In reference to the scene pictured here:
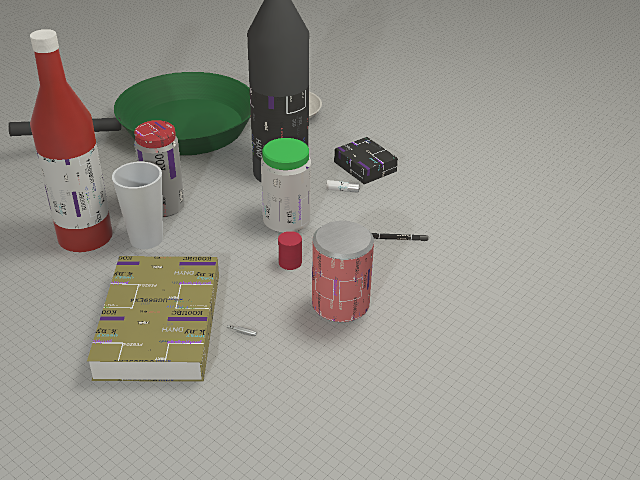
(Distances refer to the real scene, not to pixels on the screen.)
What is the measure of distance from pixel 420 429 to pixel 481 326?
0.186 meters

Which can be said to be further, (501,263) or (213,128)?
(213,128)

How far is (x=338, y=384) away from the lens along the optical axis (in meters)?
0.913

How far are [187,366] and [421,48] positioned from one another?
3.234 ft

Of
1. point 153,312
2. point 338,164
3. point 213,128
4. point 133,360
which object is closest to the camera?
point 133,360

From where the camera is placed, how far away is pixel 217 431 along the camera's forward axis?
857 millimetres

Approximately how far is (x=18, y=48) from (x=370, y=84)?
0.723 metres

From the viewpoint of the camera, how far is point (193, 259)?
1036mm

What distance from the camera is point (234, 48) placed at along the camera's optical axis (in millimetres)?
1629

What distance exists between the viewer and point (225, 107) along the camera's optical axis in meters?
1.422

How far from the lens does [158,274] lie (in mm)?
1011

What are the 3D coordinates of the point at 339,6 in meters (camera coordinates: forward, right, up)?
(1.817, 0.045, 0.535)

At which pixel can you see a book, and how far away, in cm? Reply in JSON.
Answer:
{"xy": [156, 320], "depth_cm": 94.5}

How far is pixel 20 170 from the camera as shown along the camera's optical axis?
1.257m

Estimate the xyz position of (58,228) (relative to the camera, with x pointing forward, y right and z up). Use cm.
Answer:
(108.2, -35.7, 1.6)

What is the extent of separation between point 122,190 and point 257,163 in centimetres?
25.4

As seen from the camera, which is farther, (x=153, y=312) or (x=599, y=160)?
(x=599, y=160)

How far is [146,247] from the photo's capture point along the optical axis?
1.102 m

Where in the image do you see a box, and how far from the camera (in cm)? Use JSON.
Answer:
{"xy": [365, 160], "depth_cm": 124.4}
